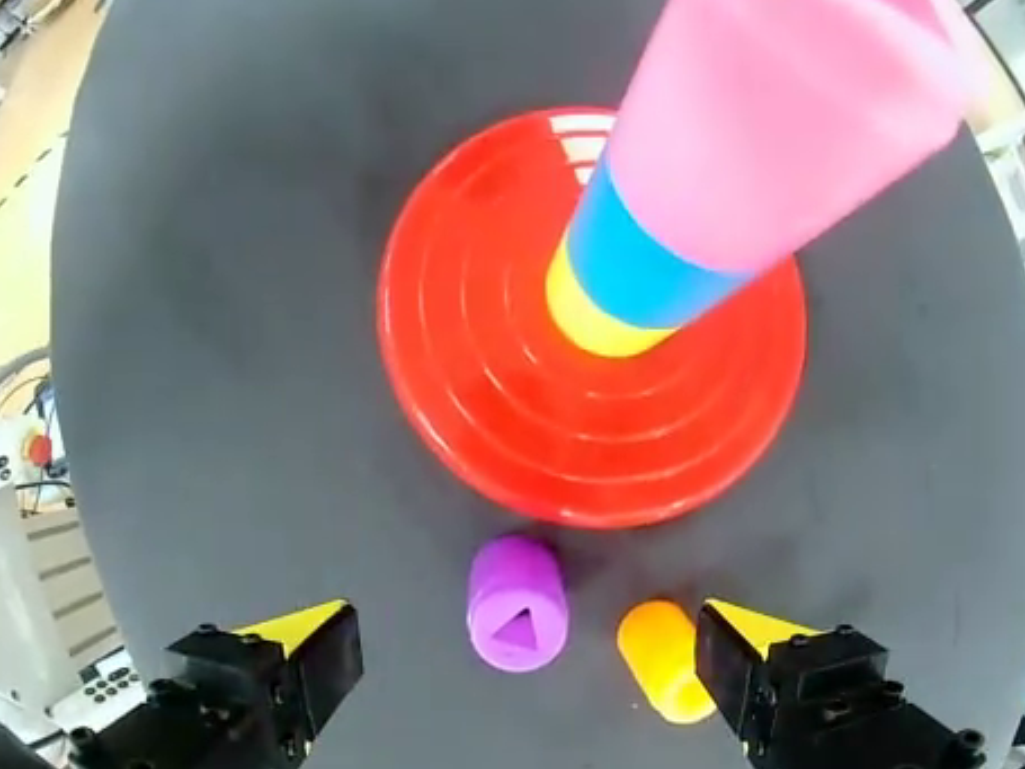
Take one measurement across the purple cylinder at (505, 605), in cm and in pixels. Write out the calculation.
Actual size ≈ 3.1 cm
Edge pixels: (467, 605), (568, 605)
Size in the image = 568 − 467 = 101 px
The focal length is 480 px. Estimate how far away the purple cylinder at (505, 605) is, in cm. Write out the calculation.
Depth = focal length × actual size / size in the image = 480 × 3.1 / 101 = 14.7 cm
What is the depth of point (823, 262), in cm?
19.2
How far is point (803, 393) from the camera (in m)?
0.19
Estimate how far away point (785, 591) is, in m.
0.20
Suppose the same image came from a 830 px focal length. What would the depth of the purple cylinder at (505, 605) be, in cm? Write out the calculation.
Depth = focal length × actual size / size in the image = 830 × 3.1 / 101 = 25.5 cm
